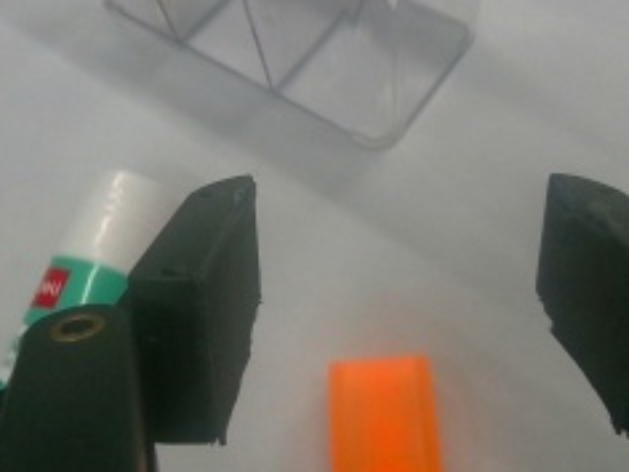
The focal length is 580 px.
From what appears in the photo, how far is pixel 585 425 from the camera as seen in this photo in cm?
13.7

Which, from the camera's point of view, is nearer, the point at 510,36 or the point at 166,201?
the point at 166,201

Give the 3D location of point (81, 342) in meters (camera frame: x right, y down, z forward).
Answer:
(-0.027, 0.012, 0.069)

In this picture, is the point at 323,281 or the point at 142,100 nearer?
the point at 323,281

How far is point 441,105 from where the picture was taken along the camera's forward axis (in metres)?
0.180

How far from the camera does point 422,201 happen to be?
16.7cm

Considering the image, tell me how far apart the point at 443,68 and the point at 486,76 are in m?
0.014

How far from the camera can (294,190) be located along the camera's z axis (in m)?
0.174

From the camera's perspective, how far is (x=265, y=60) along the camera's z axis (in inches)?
7.11

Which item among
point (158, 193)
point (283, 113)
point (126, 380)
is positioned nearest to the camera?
point (126, 380)

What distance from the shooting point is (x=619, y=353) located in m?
0.078

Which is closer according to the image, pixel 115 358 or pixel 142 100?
pixel 115 358

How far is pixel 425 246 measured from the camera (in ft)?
0.529

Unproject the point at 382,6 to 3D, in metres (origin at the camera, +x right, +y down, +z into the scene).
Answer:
(0.015, -0.051, 0.126)

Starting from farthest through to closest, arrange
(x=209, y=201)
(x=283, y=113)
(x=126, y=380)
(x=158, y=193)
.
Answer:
(x=283, y=113) → (x=158, y=193) → (x=209, y=201) → (x=126, y=380)

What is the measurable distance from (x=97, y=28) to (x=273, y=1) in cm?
9.4

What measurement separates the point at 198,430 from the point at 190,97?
0.451 feet

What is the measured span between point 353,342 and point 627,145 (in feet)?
0.331

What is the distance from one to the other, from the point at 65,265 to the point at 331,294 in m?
0.067

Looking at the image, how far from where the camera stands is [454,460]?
5.42 inches

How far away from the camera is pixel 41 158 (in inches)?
7.51

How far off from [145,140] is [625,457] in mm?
162

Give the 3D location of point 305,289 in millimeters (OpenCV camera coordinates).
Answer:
(-2, 15, 161)
